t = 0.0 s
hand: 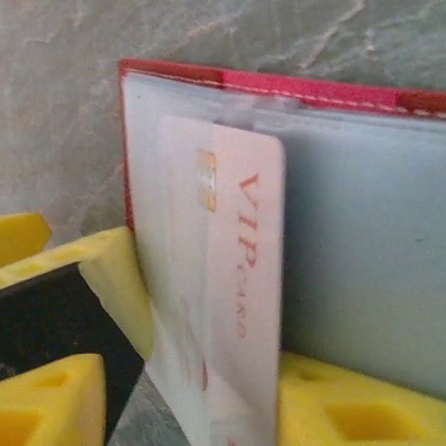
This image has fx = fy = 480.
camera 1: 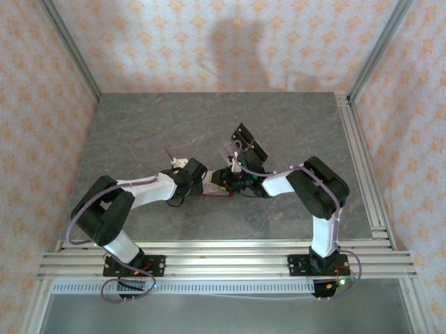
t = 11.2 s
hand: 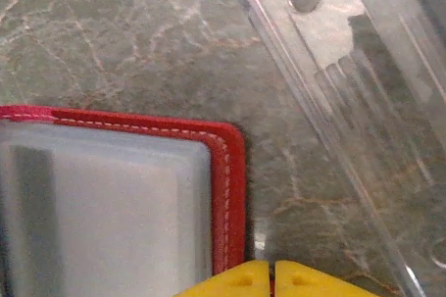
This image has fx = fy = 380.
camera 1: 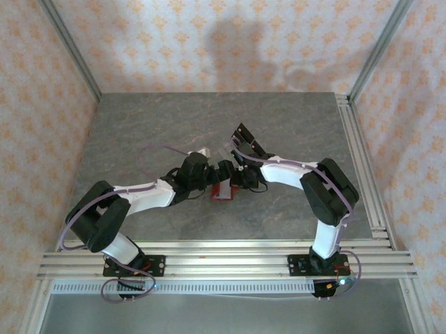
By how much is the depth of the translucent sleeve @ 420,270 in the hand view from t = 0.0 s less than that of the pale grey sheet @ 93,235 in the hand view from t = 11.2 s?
1.4 inches.

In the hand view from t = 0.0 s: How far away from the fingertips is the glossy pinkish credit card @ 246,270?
1.0 inches.

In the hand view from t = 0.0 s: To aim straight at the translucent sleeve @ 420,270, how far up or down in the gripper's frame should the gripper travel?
Up: 1.3 inches.

